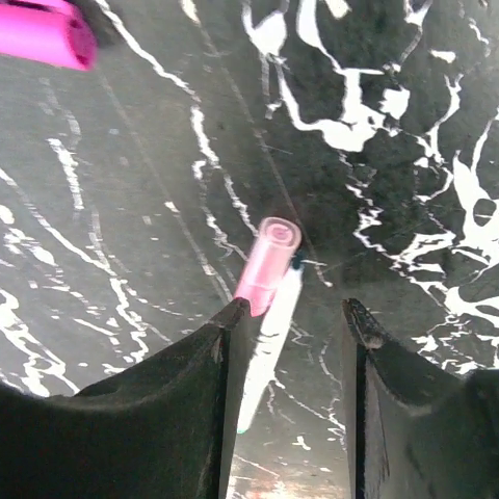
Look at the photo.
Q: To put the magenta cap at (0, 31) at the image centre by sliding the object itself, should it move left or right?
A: Right.
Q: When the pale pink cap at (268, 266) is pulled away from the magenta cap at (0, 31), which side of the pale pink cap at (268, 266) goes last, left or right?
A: Left.
